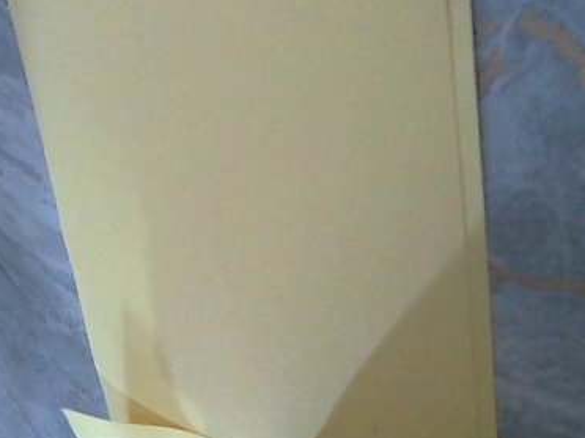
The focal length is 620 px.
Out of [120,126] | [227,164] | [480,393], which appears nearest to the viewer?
[480,393]

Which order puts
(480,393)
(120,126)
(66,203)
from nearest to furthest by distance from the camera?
(480,393) < (120,126) < (66,203)

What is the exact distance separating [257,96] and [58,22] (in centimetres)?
5.7

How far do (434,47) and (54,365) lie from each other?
0.14 m

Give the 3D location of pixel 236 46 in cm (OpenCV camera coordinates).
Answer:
(-0.7, -2.2, 7.9)

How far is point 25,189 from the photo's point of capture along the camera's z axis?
0.15 meters

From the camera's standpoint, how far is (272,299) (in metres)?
0.09

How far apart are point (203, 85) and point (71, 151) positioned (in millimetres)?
49

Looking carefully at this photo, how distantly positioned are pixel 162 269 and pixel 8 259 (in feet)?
0.29

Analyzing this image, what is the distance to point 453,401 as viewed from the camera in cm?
6.5

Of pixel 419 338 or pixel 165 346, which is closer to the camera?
pixel 419 338

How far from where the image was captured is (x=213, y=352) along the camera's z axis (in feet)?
0.33

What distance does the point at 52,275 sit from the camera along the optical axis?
0.15 m

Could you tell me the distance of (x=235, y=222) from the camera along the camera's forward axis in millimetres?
88

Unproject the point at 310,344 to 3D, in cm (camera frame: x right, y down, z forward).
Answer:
(0.2, 1.7, 8.1)

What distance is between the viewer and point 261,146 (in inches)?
3.14

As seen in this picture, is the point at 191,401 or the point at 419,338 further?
the point at 191,401

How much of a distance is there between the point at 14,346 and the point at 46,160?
0.272 ft

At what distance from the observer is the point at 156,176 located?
101 millimetres

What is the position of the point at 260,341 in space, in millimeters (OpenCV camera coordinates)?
(-5, 18, 89)

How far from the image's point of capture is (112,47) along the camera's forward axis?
0.10 meters

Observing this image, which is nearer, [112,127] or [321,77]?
[321,77]
